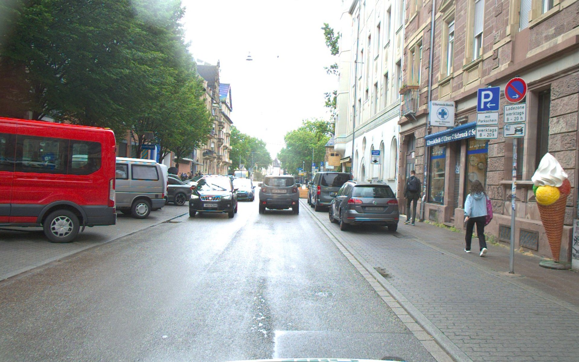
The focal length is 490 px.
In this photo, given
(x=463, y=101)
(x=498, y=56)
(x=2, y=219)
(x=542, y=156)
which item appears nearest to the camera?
(x=2, y=219)

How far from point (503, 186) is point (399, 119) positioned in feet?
40.7

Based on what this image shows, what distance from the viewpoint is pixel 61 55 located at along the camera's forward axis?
1579cm

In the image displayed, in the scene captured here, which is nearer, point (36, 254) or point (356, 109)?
point (36, 254)

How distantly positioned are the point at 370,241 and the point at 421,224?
5724mm

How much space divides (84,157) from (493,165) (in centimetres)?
1026

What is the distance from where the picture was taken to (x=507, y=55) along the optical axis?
41.4 feet

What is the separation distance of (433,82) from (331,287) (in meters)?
13.9

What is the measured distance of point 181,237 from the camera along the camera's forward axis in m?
12.4

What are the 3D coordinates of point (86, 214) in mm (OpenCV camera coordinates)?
(-4525, 766, 10615)

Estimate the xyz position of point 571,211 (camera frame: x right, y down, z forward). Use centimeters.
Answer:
(542, 61, 950)

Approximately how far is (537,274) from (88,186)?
29.7 ft

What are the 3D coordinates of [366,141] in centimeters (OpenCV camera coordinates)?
(488, -238, 3306)

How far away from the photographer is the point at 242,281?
7406 mm

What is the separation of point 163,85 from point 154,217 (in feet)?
20.7

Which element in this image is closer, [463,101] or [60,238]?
[60,238]

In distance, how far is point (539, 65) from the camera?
1093 centimetres

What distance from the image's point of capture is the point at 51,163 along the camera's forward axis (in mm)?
10307

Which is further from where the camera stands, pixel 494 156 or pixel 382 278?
pixel 494 156

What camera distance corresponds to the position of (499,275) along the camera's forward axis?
809 centimetres

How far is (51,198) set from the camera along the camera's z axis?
10.3 metres

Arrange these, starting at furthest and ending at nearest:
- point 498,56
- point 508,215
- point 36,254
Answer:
point 498,56, point 508,215, point 36,254

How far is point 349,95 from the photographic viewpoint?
1678 inches
